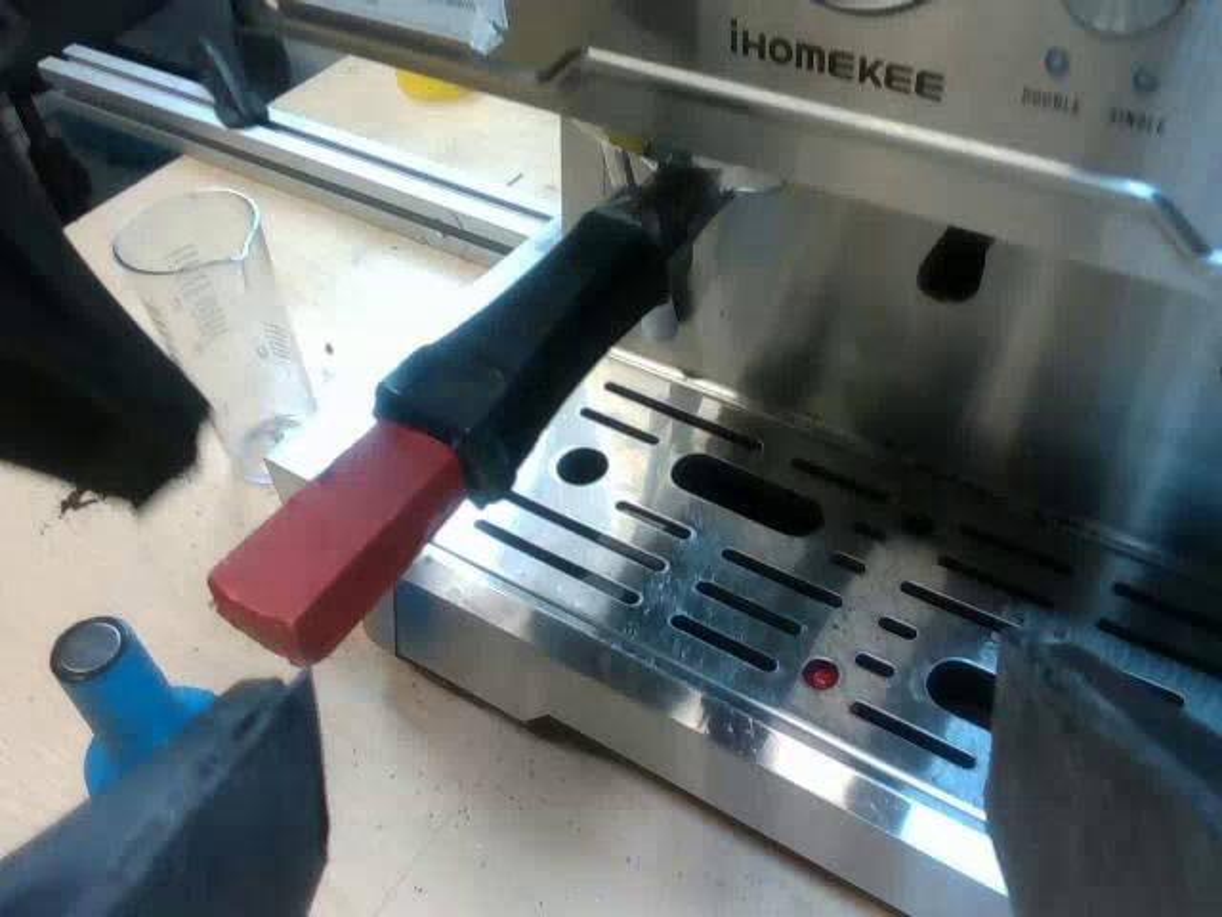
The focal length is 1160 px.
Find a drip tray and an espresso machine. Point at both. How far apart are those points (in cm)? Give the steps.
Drip tray: at (757, 606), depth: about 36.3 cm
Espresso machine: at (905, 434), depth: about 39.5 cm
Difference in the image plane: about 7.7 cm
Depth difference = 39.5 - 36.3 = 3.2 cm
Distance = sqrt(difference in the image plane^2 + depth difference^2) = sqrt(7.7^2 + 3.2^2) = 8.3 cm
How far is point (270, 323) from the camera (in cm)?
44.8
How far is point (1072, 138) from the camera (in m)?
0.184
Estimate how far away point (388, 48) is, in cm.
25.4
